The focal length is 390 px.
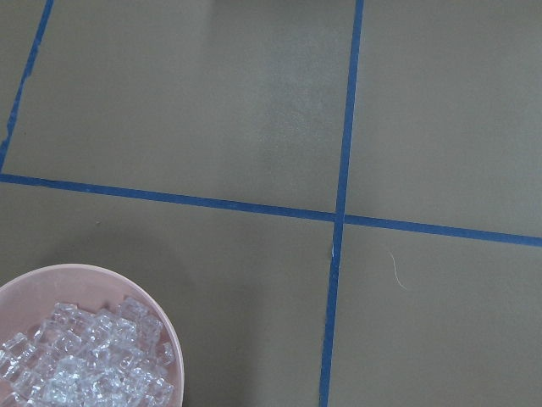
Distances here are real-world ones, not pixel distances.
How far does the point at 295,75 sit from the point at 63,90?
0.287 m

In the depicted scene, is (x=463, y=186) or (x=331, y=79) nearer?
(x=463, y=186)

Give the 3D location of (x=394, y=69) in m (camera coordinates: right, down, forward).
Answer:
(0.152, -0.164, 0.487)

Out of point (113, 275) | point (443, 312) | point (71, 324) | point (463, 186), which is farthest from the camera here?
point (463, 186)

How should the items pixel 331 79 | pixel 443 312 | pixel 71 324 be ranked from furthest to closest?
pixel 331 79 → pixel 443 312 → pixel 71 324

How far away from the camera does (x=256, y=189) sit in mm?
453

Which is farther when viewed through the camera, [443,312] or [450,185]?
[450,185]

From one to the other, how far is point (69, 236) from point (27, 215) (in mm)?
57

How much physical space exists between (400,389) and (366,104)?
1.051 ft

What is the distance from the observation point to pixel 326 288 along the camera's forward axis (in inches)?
16.79

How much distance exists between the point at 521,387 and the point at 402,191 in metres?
0.235

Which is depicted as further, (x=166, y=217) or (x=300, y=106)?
(x=300, y=106)

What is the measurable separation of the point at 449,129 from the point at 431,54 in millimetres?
102

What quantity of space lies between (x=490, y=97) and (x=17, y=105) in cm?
58.1

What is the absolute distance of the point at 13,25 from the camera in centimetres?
50.7

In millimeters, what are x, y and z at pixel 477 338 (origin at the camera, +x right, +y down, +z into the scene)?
(217, 144, 413)

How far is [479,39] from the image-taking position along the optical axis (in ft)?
1.629

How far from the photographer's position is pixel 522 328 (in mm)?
415

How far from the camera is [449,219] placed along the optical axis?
1.453ft

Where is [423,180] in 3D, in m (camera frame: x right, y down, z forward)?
(0.176, -0.026, 0.454)

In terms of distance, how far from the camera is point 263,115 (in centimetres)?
47.4

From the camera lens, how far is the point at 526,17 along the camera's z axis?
504 millimetres

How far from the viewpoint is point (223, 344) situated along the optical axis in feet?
1.356
